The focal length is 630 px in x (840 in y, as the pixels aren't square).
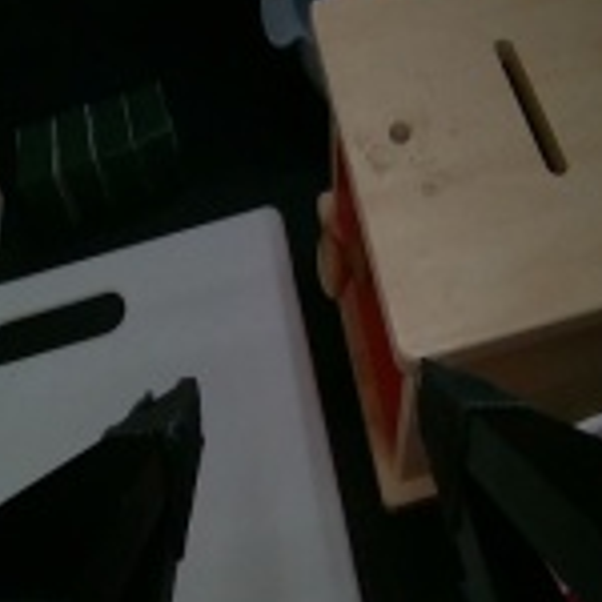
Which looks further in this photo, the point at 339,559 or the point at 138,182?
the point at 138,182

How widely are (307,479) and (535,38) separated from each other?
0.16 metres

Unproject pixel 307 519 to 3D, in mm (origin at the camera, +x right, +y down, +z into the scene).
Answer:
(2, 69, 262)

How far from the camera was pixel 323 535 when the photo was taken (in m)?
0.26

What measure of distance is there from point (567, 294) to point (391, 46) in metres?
0.10

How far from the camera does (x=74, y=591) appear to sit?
0.07 meters

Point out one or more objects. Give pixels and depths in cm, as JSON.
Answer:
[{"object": "board", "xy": [262, 567], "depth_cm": 25.5}, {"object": "dark sushi roll", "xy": [86, 154], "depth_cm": 32.1}]

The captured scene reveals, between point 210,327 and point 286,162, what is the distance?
0.09 metres

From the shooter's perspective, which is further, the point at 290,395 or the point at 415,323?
the point at 290,395

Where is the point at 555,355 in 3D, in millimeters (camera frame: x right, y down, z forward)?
(83, 13, 207)

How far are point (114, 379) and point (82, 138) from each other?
0.10 m

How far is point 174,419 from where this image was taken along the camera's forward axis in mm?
119

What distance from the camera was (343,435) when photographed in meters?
0.28

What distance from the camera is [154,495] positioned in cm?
10.5

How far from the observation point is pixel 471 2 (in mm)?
248

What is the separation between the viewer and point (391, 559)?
25.5cm

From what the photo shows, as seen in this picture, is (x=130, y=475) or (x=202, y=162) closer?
(x=130, y=475)

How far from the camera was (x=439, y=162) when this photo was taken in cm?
21.4
